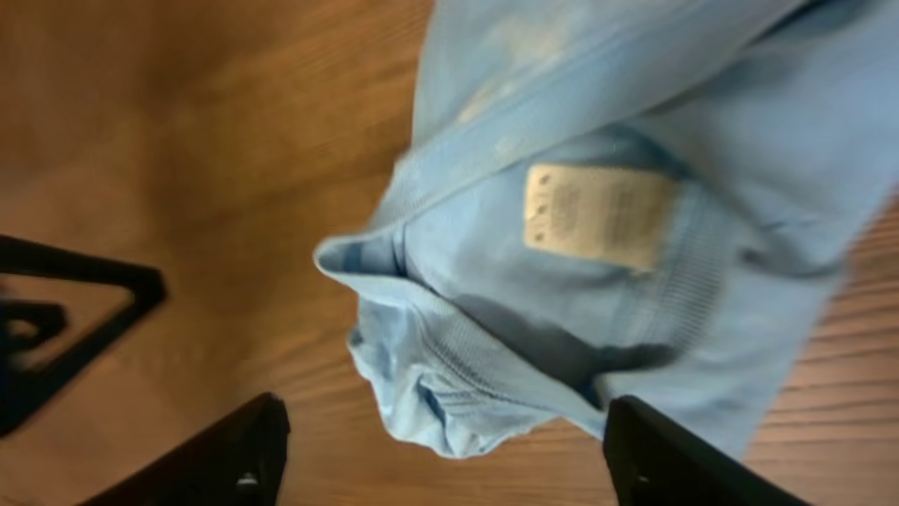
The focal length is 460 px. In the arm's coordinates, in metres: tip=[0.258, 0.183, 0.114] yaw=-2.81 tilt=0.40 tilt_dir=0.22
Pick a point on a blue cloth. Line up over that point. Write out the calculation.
Blue cloth: at (728, 96)
Where the gripper would land: (549, 245)
Error right in the picture: about 0.053 m
Error up in the picture: about 0.060 m
Picture right, in the arm's axes = (cos(yaw), sin(yaw)) = (cos(-2.81), sin(-2.81)) = (-0.946, -0.326)
Picture up, in the arm's axes = (-sin(yaw), cos(yaw)) = (0.326, -0.946)
Move = error right * picture right + error up * picture up = 0.053 * (-0.946, -0.326) + 0.060 * (0.326, -0.946) = (-0.031, -0.074) m
Target = tip + move = (0.258, 0.183) + (-0.031, -0.074) = (0.227, 0.109) m
Distance to move = sqrt((-0.031)^2 + (-0.074)^2) = 0.080 m
Lined up to begin with (within 0.02 m)? 0.080 >= 0.02, so no
